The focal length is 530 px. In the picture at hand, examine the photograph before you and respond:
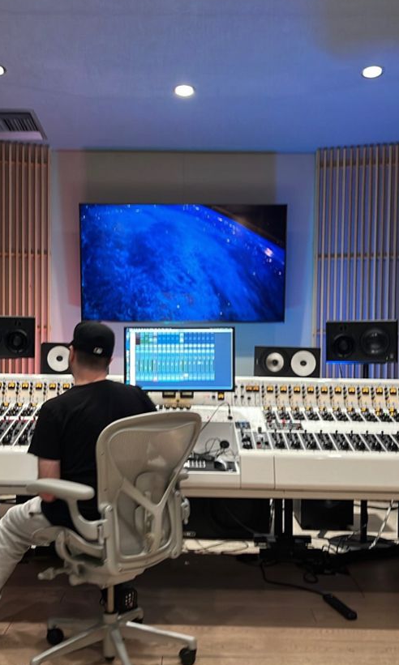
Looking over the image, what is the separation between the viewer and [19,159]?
1130 millimetres

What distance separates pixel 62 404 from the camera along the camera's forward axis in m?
1.42

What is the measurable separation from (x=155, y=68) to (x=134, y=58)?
0.04 metres

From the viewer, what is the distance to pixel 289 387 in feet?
6.38

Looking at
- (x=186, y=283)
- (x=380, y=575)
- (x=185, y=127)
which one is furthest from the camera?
(x=186, y=283)

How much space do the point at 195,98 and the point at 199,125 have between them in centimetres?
12

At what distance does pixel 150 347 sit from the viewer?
1.92 m

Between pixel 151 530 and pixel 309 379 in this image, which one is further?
pixel 309 379

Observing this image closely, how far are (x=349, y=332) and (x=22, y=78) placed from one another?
1.78 metres

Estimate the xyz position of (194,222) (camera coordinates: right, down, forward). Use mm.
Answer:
(-22, -432, 2108)

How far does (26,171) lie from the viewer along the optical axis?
120cm

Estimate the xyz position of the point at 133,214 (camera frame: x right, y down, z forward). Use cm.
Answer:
(-20, -36, 164)

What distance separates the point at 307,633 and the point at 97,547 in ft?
1.93

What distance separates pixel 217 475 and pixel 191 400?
38 cm

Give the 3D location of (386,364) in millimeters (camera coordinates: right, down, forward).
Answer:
(846, 150, 2424)

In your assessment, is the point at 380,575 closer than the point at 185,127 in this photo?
No

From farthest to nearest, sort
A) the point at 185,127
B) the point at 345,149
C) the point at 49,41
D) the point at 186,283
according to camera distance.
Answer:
1. the point at 186,283
2. the point at 345,149
3. the point at 185,127
4. the point at 49,41

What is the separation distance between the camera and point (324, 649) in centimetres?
117

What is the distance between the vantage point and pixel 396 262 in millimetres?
3307

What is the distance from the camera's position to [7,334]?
1.73m

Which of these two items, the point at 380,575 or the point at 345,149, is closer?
the point at 345,149

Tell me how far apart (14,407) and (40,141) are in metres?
0.94

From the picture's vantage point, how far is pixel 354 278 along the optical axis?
3751mm
